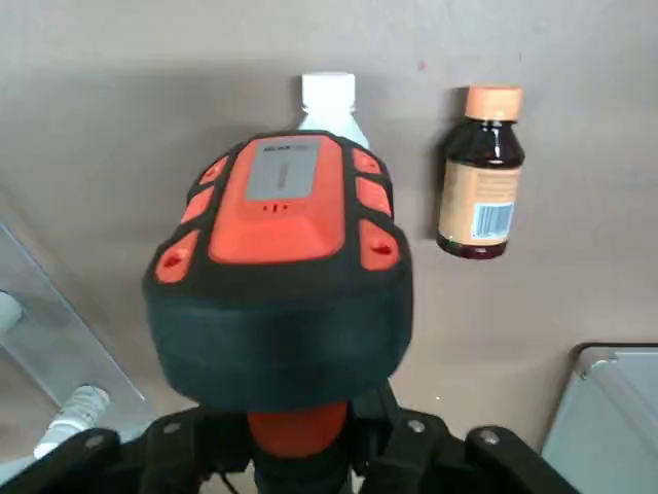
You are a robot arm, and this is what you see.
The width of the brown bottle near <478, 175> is 41 mm.
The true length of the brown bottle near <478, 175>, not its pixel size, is 97 mm.
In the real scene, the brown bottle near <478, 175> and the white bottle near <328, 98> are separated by 94 mm, point to point.
